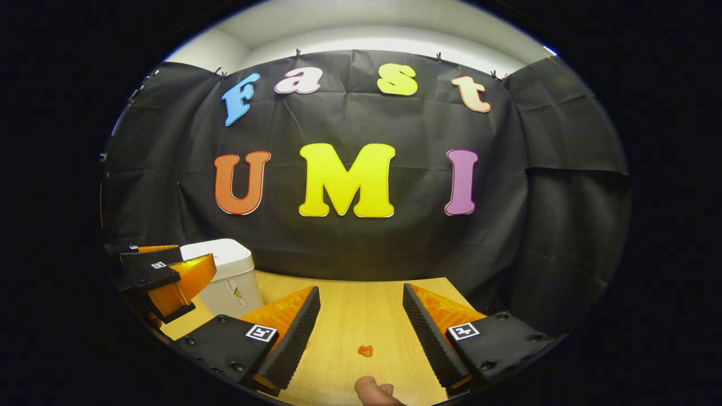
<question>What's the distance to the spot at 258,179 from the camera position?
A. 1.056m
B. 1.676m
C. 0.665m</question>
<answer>C.</answer>
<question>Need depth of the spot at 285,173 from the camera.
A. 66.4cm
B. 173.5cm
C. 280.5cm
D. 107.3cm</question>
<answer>A.</answer>
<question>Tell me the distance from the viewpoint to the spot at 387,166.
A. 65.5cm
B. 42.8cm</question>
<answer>A.</answer>
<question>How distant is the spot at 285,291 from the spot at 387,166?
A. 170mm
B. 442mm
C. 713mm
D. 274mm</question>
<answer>C.</answer>
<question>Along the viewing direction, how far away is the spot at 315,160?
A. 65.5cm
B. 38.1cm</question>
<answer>A.</answer>
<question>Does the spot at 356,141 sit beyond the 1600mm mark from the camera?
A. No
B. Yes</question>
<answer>A.</answer>
